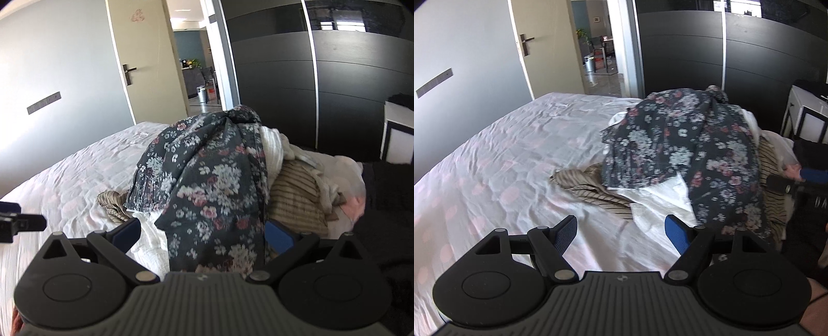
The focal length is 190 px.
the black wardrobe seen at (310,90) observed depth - 1.23 meters
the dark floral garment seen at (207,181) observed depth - 0.31 meters
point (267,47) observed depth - 1.31 meters
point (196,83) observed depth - 4.38 meters
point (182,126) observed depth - 0.48 meters
